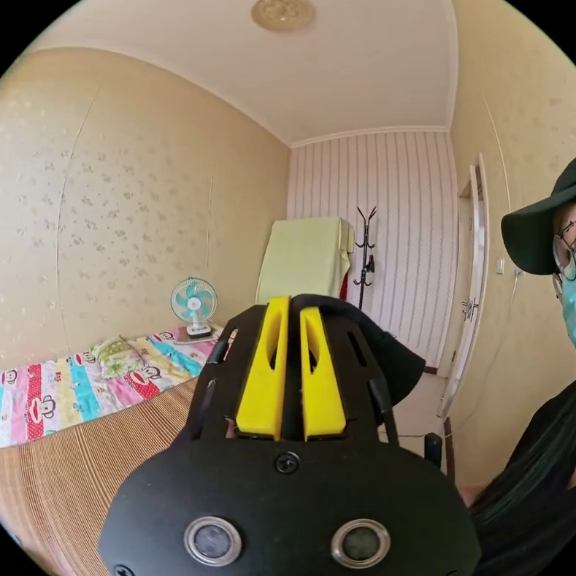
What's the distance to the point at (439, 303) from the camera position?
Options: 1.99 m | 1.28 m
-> 1.99 m
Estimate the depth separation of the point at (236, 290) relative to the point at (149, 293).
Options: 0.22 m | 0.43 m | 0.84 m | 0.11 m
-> 0.84 m
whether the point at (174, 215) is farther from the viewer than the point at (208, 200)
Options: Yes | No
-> No
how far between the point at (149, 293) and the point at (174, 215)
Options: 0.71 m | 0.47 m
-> 0.71 m
